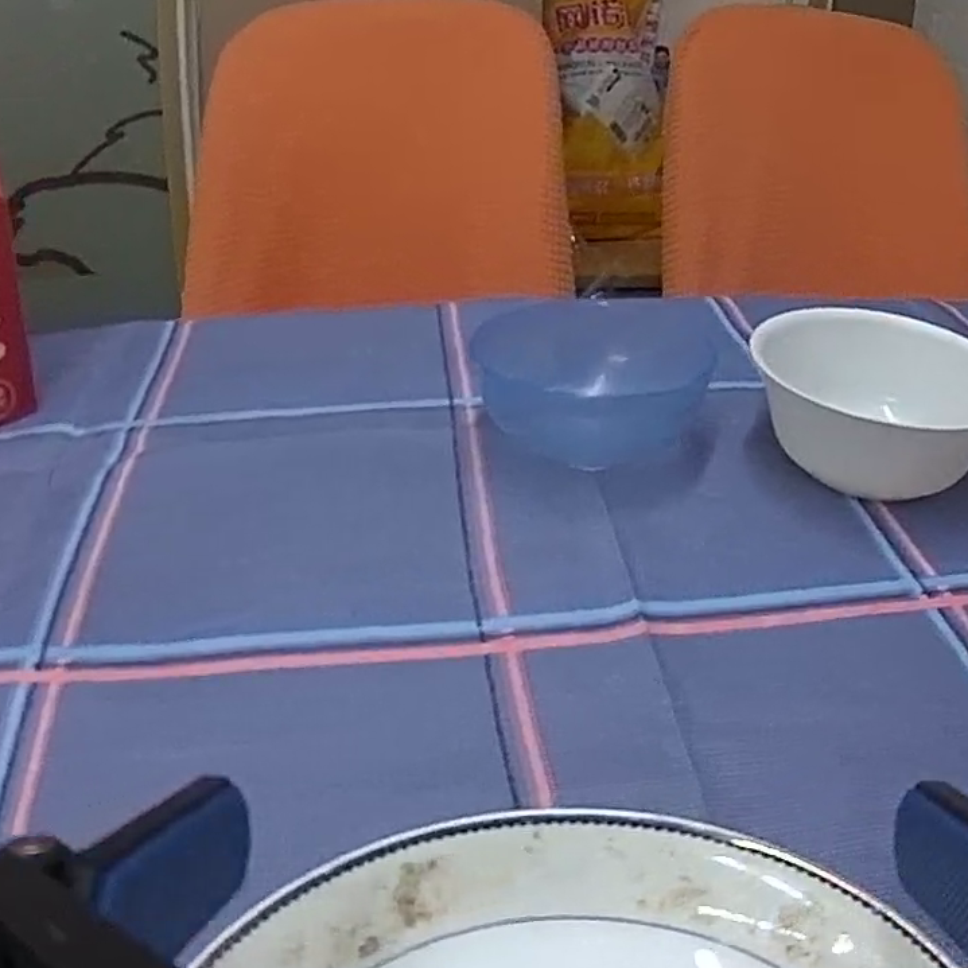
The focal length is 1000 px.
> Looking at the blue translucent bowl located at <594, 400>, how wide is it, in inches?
approximately 3.4 inches
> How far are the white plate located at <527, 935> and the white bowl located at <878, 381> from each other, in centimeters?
approximately 31.1 centimeters
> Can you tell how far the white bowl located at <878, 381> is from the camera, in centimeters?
approximately 43.2 centimeters
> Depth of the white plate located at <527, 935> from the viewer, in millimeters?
approximately 205 millimeters
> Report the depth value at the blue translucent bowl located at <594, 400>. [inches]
approximately 14.2 inches
